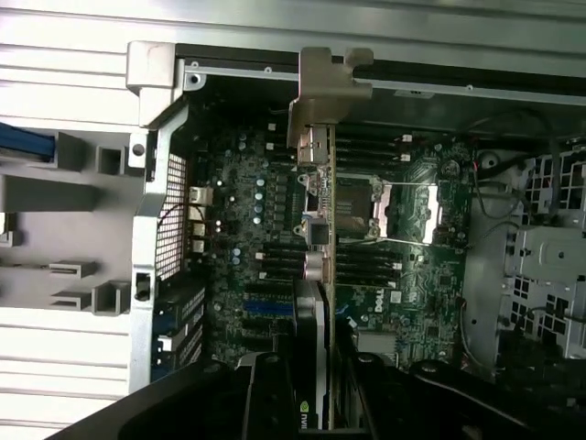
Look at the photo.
Need depth of the gpu near (321,302) from the camera. I need it in millimeters. A rough figure will do. Tell me briefly. -> Somewhere near 141 mm.
Which of the point at (261,92) and the point at (215,313) is at the front, depth-wise? Answer in a sentence. -> The point at (261,92) is in front.
How far is the point at (466,122) from where the picture was taken? I need it in millimeters. A rough figure will do. Answer in a sentence. -> The camera is 334 mm from the point at (466,122).
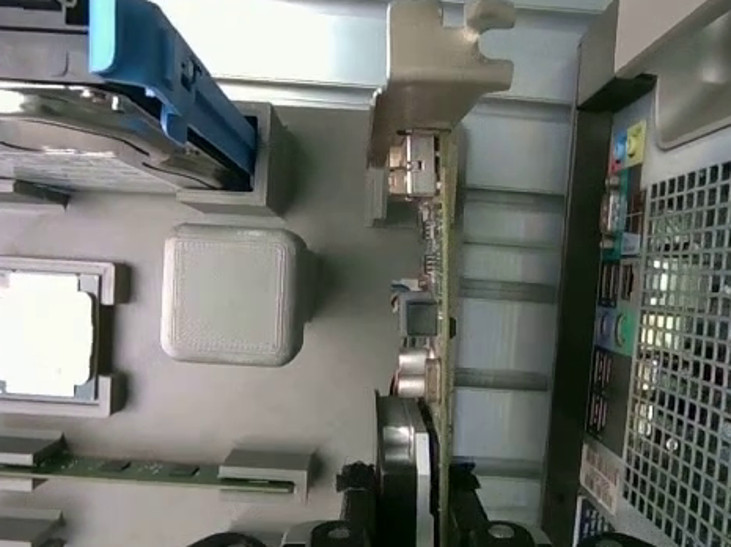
Need depth of the point at (618,198) from the camera. I need it in millimeters. A rough figure will do. Tell me briefly. -> Somewhere near 238 mm.
Which of the gpu near (407,442) and the processor near (40,327) is at the front, depth-wise? Answer in a sentence. -> The gpu is in front.
How far is the slim green memory stick near (110,466) from where the picture was taken? I need it in millimeters. A rough figure will do. Answer in a sentence. -> The camera is 257 mm from the slim green memory stick near (110,466).
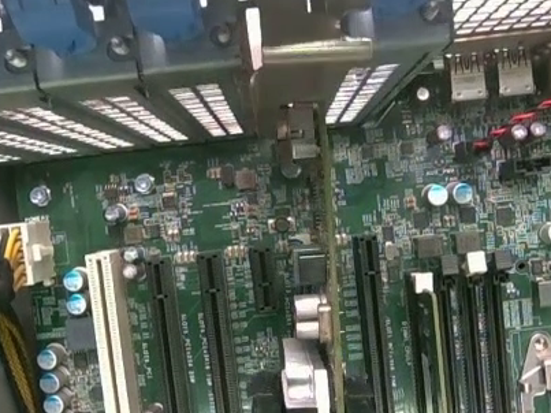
Need depth of the point at (438,3) from the camera. I need it in millimeters. A rough figure will do. Tell me briefly. -> Somewhere near 107 mm.
How far is the motherboard near (196,207) from where the picture was taken? I need it in millimeters. A rough figure will do. Answer in a sentence. -> The camera is 218 mm from the motherboard near (196,207).
